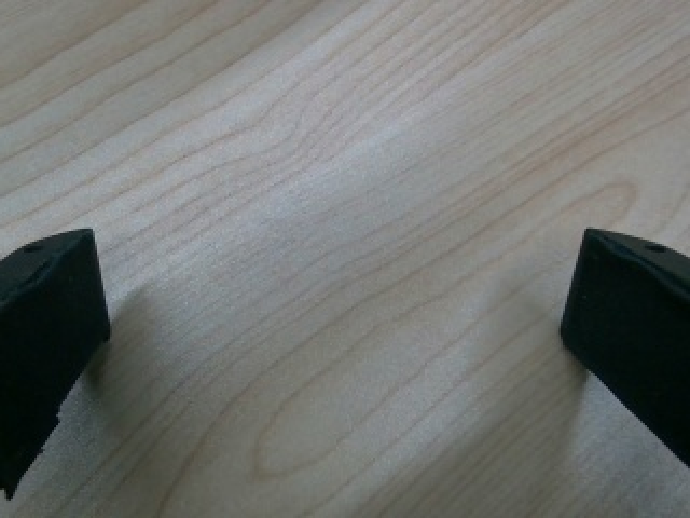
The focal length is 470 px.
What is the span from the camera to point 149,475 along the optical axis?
84mm

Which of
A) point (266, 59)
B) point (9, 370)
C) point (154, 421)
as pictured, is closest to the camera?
point (9, 370)

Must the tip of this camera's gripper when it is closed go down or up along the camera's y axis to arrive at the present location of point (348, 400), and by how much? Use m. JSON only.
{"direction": "down", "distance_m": 0.026}

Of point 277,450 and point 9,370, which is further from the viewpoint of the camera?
point 277,450

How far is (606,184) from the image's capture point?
118mm

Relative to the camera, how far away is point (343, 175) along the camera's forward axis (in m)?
0.112

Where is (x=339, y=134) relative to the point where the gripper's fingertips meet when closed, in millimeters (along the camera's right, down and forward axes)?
(-1, -33, 4)

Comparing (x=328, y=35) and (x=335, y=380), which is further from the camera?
(x=328, y=35)

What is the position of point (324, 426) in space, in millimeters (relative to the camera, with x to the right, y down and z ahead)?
(-4, 32, 91)

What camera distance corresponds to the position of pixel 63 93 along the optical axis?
0.370 feet

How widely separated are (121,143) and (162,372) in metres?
0.057

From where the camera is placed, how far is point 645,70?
133 mm

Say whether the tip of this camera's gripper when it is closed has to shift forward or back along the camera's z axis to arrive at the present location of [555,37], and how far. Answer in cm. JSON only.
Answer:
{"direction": "forward", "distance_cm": 2.3}

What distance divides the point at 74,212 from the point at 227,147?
0.038 m

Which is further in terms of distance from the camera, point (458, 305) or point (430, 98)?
point (430, 98)

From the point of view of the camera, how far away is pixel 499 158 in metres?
0.118

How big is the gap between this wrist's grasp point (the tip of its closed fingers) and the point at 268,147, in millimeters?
34

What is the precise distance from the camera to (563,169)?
0.118 m

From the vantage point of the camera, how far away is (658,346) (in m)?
0.071

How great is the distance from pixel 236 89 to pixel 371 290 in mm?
63

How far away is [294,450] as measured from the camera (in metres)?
0.089

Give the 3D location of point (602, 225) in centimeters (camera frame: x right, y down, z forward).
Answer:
(5.9, -0.8, 11.3)

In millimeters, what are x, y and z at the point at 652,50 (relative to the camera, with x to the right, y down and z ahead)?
(84, -57, 136)

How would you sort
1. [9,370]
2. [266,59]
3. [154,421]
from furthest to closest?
[266,59] → [154,421] → [9,370]

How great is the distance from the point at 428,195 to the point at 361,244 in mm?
21

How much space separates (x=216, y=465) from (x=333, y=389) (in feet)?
0.086

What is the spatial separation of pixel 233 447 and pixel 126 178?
6.6 cm
